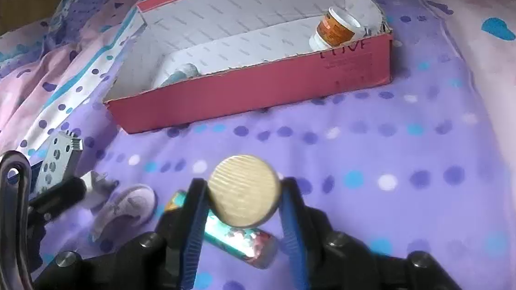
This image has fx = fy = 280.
Is the purple dotted bedspread @ [402, 164] nearer the camera than the tan disc @ [244, 185], or is it the reverse? The tan disc.
Width across the tan disc @ [244, 185], please. 2.8 cm.
Which of the orange label @ [333, 33] and the box @ [244, 25] is the camera farther from? The box.
